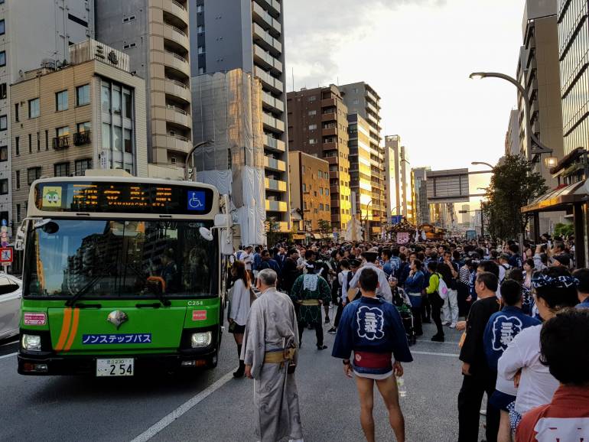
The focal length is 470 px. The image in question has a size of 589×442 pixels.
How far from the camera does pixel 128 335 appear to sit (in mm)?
5832

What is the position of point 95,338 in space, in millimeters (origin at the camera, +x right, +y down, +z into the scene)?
(-2464, 1452, 5785)

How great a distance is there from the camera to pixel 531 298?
24.3 ft

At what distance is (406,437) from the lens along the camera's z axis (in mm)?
4797

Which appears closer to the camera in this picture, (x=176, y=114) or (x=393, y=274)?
(x=393, y=274)

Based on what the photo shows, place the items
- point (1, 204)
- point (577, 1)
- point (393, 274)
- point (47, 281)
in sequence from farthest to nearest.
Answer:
1. point (1, 204)
2. point (577, 1)
3. point (393, 274)
4. point (47, 281)

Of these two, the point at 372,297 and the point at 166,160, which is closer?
the point at 372,297

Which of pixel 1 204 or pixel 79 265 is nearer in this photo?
pixel 79 265

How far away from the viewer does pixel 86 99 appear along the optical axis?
3497 centimetres

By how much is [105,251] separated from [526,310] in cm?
645

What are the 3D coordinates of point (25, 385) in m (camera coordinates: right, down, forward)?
(-3.92, 2.39, 6.82)

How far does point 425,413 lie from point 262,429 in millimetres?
2062

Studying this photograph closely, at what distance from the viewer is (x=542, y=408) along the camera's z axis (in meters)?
1.84

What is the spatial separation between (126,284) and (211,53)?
57.7 meters

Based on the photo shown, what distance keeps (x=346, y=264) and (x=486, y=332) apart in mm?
6555

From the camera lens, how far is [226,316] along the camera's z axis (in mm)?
13117

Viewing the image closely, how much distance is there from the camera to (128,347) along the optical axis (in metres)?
5.85

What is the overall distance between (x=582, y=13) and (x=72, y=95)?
117 ft

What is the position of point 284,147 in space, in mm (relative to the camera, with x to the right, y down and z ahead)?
(-1312, -9280, 59438)

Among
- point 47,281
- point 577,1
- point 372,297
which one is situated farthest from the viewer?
point 577,1

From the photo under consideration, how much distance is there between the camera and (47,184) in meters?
6.16

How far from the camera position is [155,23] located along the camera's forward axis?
136 feet

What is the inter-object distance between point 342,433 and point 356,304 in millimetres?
1469
